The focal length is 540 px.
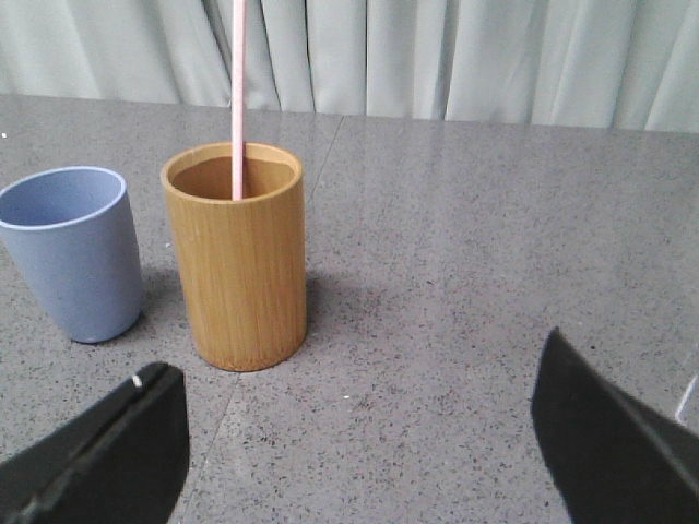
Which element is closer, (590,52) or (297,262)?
(297,262)

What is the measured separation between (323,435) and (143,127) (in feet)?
1.735

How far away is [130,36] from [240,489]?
0.645 m

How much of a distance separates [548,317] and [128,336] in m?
0.309

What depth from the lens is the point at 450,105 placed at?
723 millimetres

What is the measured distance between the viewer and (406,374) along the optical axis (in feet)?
1.178

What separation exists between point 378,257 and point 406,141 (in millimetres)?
252

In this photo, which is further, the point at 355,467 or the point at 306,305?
the point at 306,305

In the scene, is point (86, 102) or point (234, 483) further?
point (86, 102)

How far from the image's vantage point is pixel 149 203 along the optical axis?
0.542 meters

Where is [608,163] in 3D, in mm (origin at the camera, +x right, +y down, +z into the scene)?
(302, -99, 623)

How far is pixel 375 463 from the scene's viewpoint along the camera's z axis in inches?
12.04

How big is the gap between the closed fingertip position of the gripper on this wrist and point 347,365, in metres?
0.254

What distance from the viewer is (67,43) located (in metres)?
0.751

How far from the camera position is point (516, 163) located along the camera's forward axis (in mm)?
621

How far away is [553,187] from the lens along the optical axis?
575 mm

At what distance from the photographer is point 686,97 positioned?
67.0cm

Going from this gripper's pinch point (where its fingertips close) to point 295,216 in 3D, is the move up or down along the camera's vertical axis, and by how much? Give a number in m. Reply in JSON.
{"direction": "up", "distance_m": 0.051}

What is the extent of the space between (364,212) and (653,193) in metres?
0.305

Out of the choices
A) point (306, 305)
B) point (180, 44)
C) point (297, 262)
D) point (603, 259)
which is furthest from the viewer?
point (180, 44)

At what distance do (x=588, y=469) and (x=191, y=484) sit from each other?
10.01 inches

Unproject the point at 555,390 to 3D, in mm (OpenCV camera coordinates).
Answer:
(40, 27, 104)

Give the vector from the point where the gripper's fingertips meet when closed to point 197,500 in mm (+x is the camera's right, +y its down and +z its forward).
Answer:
(-82, 101, 171)

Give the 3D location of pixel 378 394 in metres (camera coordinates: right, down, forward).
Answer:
(0.021, 0.093, 0.345)

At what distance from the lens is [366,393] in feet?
1.135

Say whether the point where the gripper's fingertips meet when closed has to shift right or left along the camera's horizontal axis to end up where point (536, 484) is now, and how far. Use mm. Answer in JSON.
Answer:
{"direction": "right", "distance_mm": 101}

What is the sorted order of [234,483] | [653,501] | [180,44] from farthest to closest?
[180,44] > [234,483] > [653,501]
